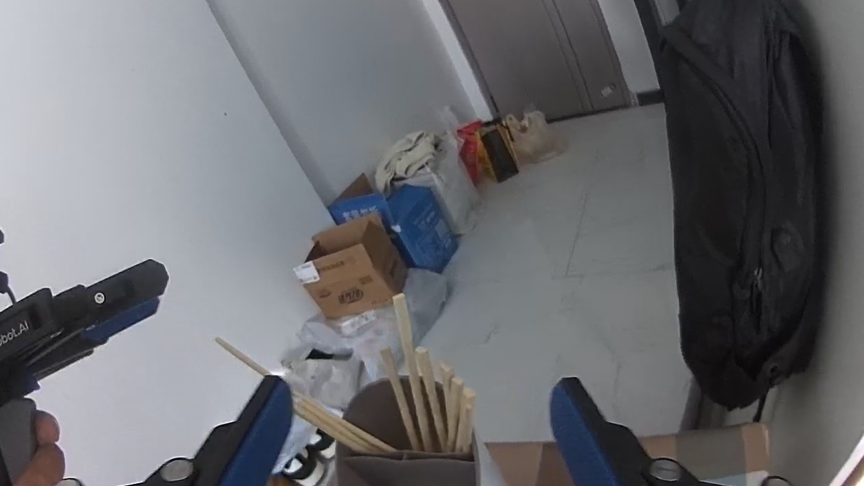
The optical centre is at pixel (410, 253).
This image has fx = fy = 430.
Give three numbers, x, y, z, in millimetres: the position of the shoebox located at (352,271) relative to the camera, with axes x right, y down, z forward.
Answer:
[-207, 5, 1201]
